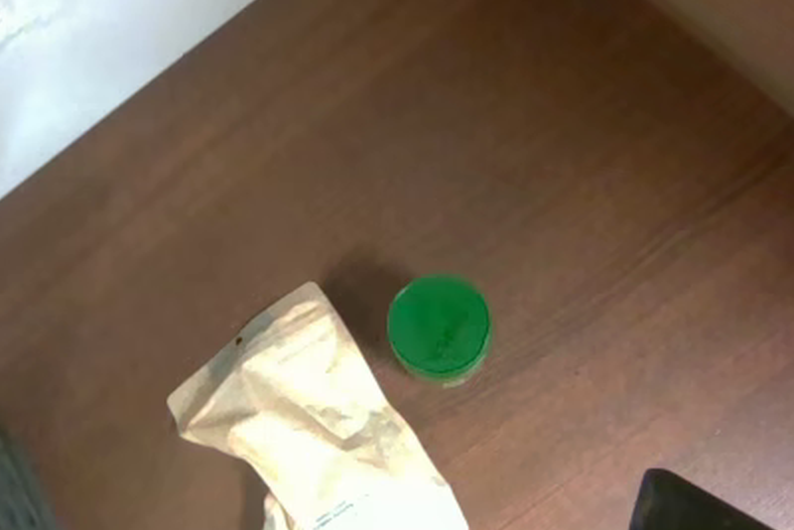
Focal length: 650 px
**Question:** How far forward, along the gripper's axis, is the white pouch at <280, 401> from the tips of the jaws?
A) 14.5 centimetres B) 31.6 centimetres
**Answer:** B

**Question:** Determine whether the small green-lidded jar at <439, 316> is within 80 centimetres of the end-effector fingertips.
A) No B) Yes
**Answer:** B

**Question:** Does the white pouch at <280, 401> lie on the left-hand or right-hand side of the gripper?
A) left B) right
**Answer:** A

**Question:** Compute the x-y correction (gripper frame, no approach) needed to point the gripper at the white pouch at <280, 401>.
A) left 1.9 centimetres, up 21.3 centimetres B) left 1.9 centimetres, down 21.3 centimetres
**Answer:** B

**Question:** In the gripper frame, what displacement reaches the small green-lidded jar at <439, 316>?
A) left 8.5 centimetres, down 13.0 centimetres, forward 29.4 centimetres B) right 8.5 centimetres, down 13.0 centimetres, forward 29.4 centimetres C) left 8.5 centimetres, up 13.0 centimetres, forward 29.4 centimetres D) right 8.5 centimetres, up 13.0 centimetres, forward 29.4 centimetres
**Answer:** B

